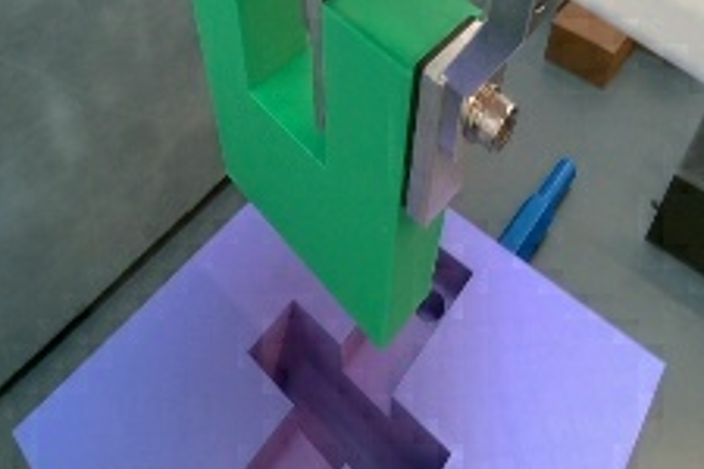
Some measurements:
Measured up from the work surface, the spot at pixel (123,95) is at sixty-five millimetres.
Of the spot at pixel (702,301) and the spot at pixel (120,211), the spot at pixel (120,211) is higher.
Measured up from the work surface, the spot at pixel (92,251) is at twenty-two millimetres.
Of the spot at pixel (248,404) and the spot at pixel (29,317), the spot at pixel (29,317) is lower.
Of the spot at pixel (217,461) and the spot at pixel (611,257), the spot at pixel (217,461) is higher.
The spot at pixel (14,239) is forty-six millimetres above the work surface.
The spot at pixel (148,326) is fifty-three millimetres above the work surface.
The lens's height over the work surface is two hundred sixty-nine millimetres.
